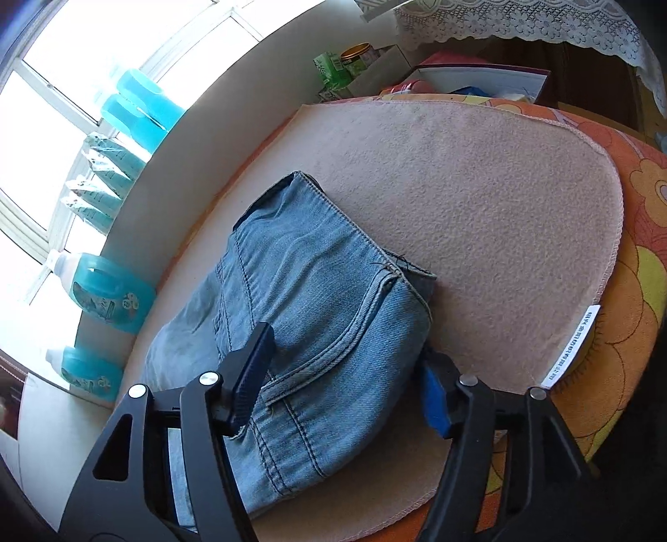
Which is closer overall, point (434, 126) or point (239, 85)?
point (434, 126)

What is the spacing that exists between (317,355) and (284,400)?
0.027 metres

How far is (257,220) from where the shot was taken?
7.47 inches

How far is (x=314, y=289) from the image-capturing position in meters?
0.121

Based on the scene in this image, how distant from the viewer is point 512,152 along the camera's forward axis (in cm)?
13.3

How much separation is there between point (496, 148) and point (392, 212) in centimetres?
9.3

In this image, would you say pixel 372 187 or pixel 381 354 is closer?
pixel 381 354

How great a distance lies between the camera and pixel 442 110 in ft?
0.650

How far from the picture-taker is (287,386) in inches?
4.12

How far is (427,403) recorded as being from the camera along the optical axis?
3.02 inches

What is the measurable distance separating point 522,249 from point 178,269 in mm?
543

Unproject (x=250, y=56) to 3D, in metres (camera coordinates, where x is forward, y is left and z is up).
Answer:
(0.398, 0.182, 0.450)

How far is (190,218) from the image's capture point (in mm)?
519

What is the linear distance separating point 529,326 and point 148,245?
26.12 inches

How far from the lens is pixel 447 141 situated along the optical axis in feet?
0.572

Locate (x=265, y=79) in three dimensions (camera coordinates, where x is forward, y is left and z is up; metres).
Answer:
(0.442, 0.151, 0.407)

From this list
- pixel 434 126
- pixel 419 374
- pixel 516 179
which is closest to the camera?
pixel 419 374
